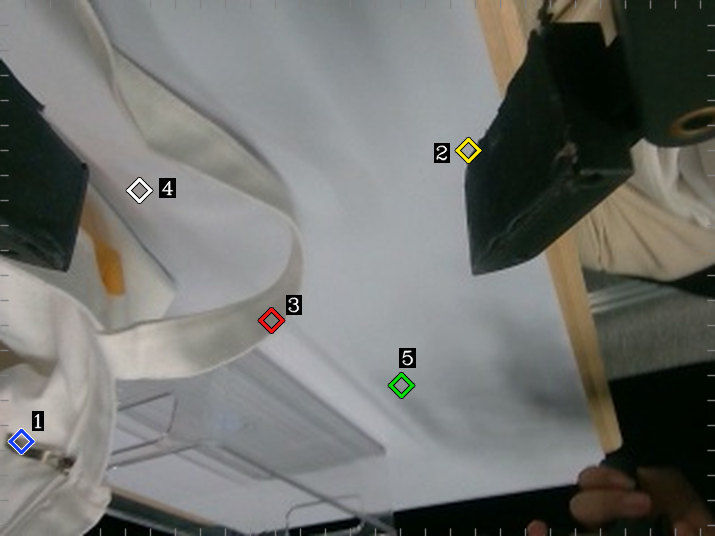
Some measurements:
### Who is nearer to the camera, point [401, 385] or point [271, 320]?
point [271, 320]

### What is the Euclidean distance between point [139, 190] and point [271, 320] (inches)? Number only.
3.8

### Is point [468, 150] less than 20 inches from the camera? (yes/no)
yes

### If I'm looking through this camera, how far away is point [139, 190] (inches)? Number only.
8.9

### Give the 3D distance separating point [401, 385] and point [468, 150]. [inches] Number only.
8.6

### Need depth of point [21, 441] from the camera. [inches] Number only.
9.1

